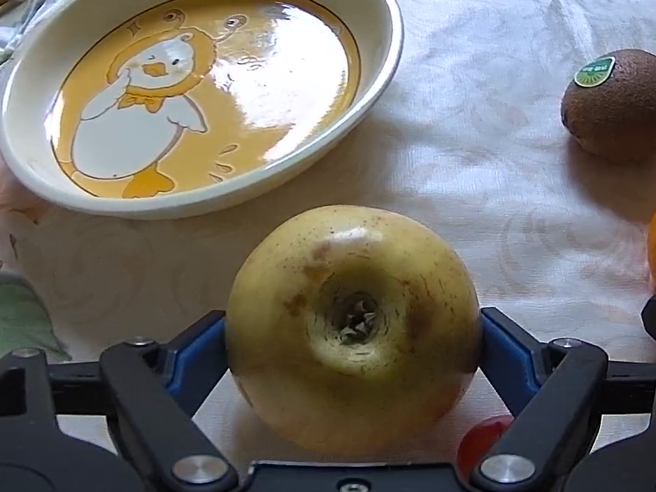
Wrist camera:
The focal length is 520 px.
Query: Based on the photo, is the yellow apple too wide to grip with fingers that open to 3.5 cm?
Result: yes
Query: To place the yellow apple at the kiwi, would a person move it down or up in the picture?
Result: up
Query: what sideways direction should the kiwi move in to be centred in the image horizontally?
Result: left
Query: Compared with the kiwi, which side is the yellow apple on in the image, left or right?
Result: left
